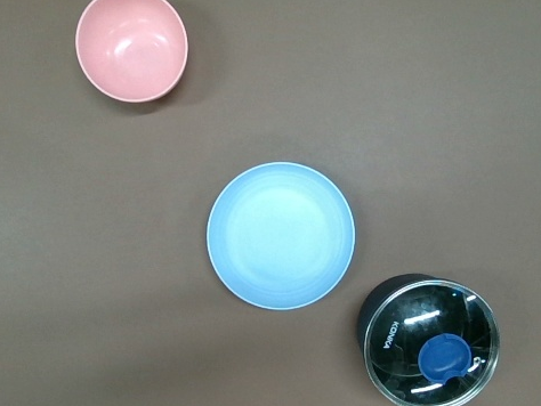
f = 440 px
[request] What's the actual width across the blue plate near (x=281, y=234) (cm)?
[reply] 20.3
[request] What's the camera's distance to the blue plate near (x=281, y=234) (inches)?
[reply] 24.3
